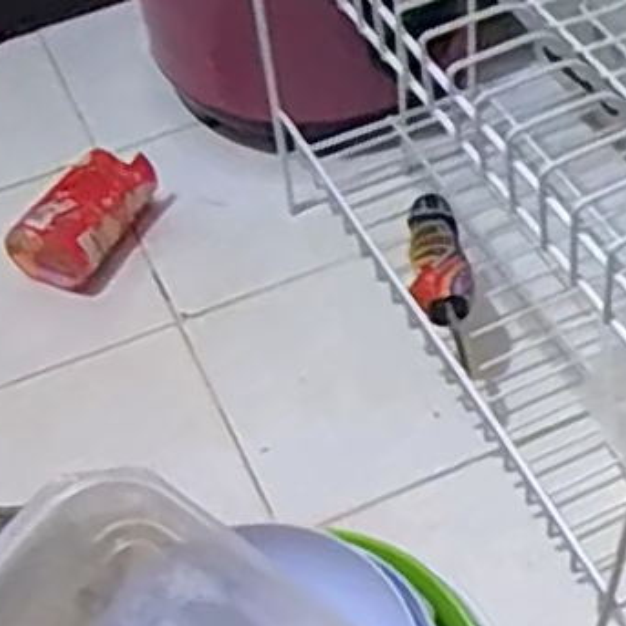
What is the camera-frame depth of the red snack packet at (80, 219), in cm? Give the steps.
Edges: (143, 153), (28, 277)
Real size across the view ≈ 11.8 cm
Size in the image = √((143 − 28)² + (277 − 153)²) = 169 px
Focal length ≈ 1180 px
Distance from the camera = focal length × real size / size in the image = 1180 × 11.8 / 169 = 82.4 cm
